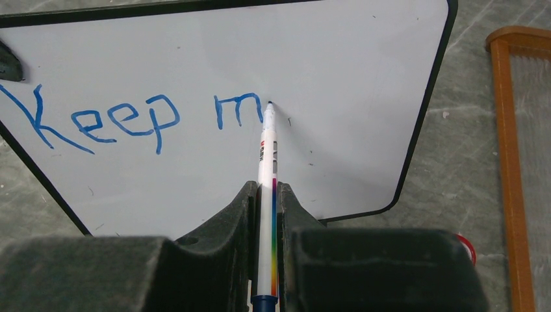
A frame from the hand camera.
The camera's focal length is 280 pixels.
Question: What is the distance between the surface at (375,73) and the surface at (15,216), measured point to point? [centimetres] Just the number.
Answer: 38.5

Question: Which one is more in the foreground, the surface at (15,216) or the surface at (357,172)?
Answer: surface at (357,172)

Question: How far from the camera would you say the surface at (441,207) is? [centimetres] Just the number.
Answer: 32.7

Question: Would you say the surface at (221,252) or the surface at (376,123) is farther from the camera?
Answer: surface at (376,123)

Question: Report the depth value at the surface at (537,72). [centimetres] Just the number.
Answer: 37.7

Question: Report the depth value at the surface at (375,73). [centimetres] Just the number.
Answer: 19.2

